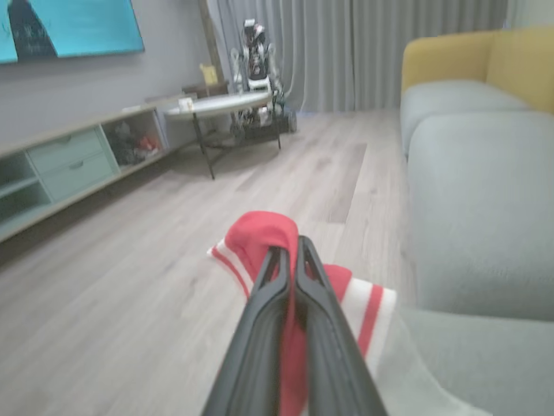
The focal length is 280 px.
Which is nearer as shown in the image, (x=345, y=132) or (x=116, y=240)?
(x=116, y=240)

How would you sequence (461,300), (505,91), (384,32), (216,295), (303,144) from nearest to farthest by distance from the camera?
(461,300), (216,295), (505,91), (303,144), (384,32)

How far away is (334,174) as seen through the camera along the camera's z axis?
67.46 inches

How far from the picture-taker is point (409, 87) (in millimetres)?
2135

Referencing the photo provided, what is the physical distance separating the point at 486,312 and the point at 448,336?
0.199 m

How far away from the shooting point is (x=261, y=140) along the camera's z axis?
8.029 feet

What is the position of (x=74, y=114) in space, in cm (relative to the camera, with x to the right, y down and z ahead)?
(-130.7, -60.3, 182.4)

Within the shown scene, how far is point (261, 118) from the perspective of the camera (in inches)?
104.58

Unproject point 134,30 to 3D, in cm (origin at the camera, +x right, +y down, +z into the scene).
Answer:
(-107.8, -134.5, 210.1)

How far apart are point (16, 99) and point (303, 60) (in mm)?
2688

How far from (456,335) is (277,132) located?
2381 millimetres

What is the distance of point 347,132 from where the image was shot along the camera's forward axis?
2.480 meters

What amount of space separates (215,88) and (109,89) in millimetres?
859

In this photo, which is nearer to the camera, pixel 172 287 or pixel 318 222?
pixel 172 287

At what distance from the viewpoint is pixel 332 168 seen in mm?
1803

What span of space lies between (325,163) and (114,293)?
140.2cm

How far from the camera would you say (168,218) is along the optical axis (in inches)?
60.71

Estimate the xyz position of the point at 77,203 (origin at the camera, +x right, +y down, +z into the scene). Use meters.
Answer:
(-1.350, -0.030, 1.934)

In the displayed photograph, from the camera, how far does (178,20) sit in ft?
8.411

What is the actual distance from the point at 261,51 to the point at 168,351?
7.704ft

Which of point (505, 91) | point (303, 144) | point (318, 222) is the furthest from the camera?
point (303, 144)

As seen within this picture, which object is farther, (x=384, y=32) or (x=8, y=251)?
(x=384, y=32)

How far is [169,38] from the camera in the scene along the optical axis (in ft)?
8.199
